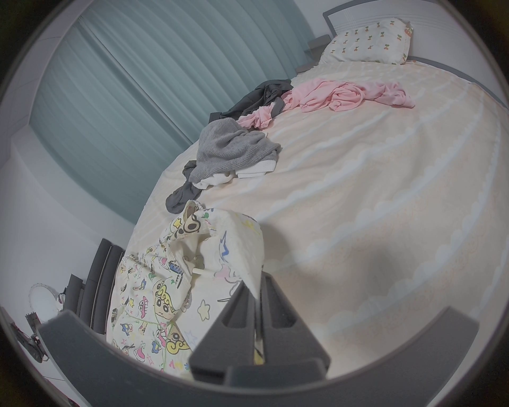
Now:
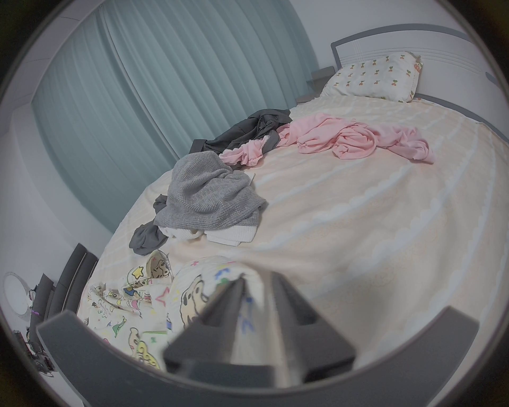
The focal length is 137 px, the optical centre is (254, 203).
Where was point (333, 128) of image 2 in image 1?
[328, 89]
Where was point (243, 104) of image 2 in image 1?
[244, 81]
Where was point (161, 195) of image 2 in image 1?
[189, 161]
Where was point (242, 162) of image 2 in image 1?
[255, 125]
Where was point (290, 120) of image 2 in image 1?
[292, 87]
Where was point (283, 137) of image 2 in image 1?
[287, 102]
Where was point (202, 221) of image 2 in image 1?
[235, 162]
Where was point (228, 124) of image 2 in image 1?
[233, 100]
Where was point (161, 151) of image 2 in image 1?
[170, 136]
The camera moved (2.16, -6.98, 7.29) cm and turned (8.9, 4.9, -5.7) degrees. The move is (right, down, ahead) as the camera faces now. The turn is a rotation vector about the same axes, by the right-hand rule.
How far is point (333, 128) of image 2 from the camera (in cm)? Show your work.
In image 1: (328, 89)
Lens distortion: too large to triangulate
Depth ≈ 24.9 cm
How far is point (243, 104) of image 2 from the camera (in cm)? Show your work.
In image 1: (244, 81)
Lens distortion: too large to triangulate
Depth ≈ 107.4 cm
